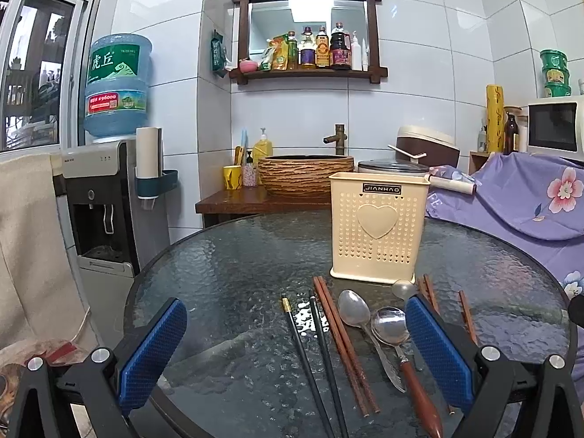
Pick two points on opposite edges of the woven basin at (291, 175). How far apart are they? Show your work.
True size ≈ 14.6 cm
Opposite edges: (306, 155), (306, 196)
Size in pixels = 196 − 155 = 41 px
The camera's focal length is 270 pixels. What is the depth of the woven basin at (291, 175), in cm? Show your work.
Depth = focal length × true size ÷ size in pixels = 270 × 14.6 ÷ 41 = 96.1 cm
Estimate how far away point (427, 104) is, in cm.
122.1
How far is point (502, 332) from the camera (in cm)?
24.3
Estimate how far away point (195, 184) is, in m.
1.01
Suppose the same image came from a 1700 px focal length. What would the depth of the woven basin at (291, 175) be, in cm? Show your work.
Depth = focal length × true size ÷ size in pixels = 1700 × 14.6 ÷ 41 = 605.4 cm
